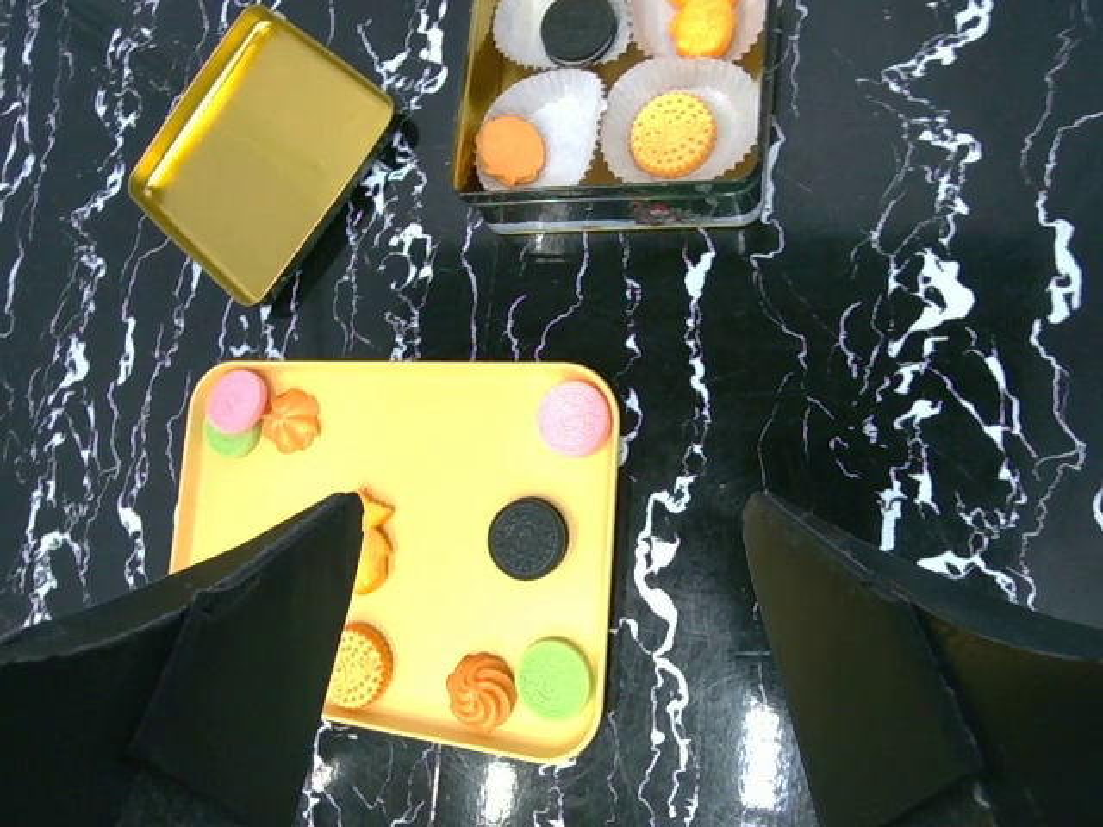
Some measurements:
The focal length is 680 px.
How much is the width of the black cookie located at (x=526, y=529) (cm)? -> About 4.7 centimeters, judging by the image.
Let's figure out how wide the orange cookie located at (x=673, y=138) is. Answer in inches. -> Around 1.9 inches across.
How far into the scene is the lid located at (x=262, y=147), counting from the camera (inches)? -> Around 19.3 inches.
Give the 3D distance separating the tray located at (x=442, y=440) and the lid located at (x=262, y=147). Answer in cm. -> Around 26.8 centimeters.
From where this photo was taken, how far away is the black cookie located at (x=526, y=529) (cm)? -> Roughly 38.1 centimeters.
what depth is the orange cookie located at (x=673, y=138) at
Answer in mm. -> Maybe 379 millimeters.
